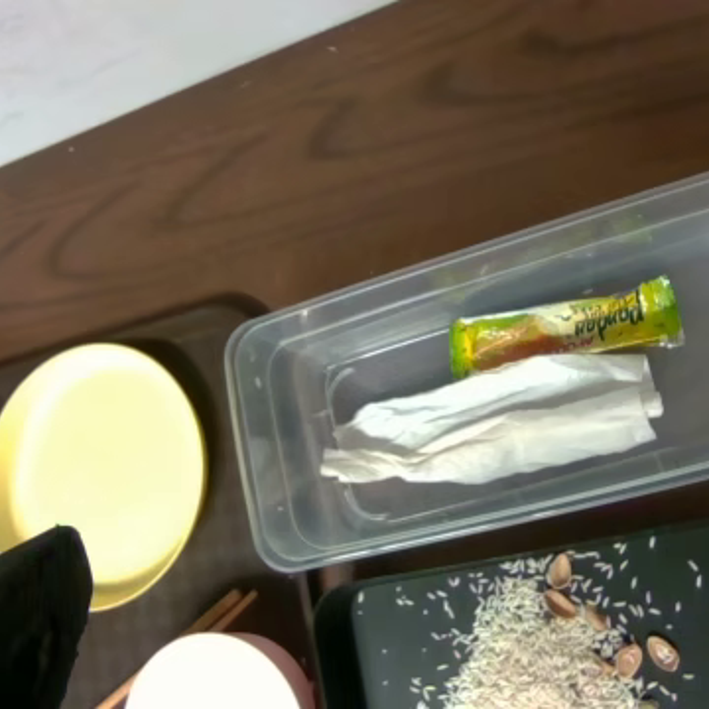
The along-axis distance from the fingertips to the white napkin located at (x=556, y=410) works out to 9.5 inches.
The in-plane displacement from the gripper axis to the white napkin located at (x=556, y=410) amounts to 3.5 inches right and 4.2 inches down.
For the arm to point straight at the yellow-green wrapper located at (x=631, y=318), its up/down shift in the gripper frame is 2.5 inches down.
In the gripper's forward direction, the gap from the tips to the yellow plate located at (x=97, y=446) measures 12.9 inches.
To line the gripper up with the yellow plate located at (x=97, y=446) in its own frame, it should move 8.8 inches left and 7.4 inches down.
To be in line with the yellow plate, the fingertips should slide 8.8 inches left.
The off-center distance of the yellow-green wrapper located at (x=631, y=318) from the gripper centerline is 5.2 inches right.
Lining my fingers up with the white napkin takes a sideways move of 3.5 inches right.
